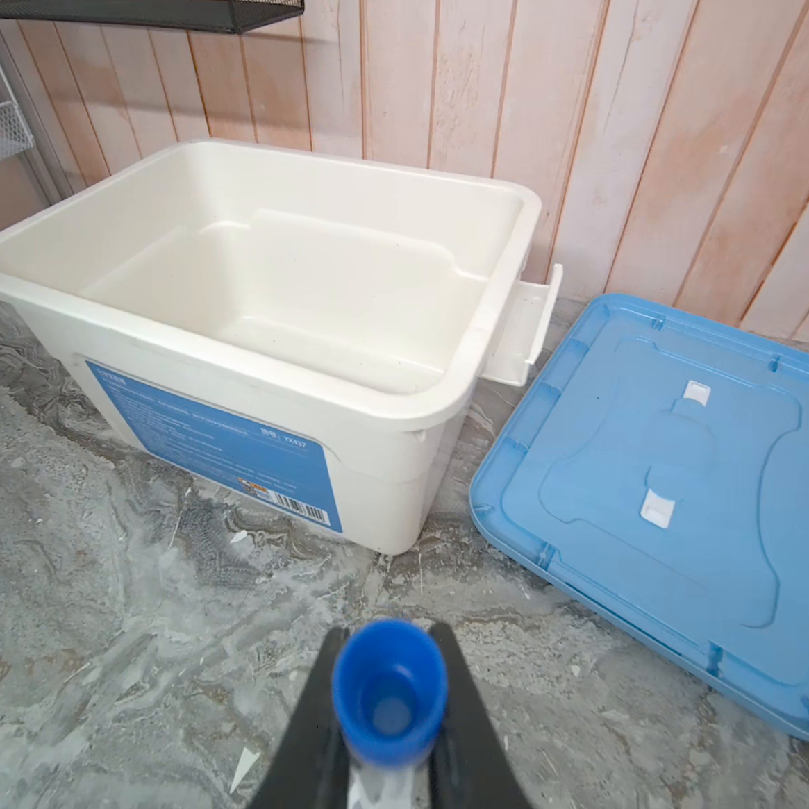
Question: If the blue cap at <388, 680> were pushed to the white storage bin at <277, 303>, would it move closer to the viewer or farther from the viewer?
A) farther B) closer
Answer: A

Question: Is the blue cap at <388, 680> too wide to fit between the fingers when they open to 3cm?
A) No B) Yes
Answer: A

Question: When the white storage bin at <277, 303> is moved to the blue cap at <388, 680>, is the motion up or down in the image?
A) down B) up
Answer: A

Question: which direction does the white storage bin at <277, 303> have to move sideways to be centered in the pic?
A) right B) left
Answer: A

